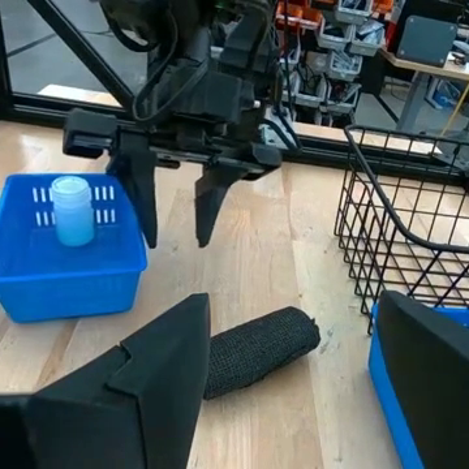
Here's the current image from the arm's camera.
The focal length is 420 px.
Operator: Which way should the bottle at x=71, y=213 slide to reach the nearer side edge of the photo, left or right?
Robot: left
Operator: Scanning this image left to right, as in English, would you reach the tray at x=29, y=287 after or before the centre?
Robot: before
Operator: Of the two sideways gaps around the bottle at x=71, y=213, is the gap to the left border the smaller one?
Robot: yes
